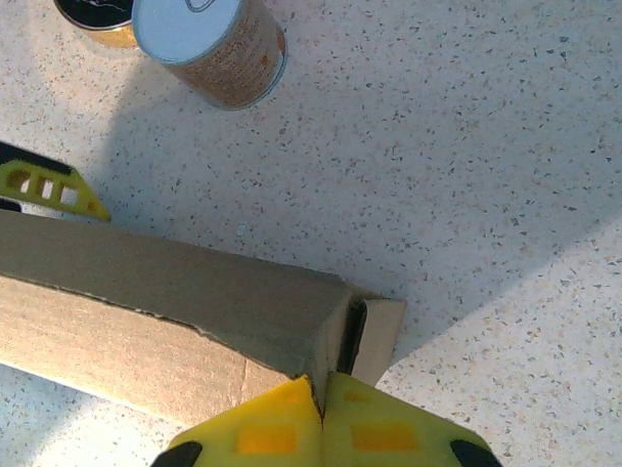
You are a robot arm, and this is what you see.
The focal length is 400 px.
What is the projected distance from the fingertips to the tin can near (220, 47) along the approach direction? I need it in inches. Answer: Approx. 7.1 inches
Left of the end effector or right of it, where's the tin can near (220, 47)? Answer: Left
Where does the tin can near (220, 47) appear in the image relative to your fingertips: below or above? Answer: Above
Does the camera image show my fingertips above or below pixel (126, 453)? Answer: Above
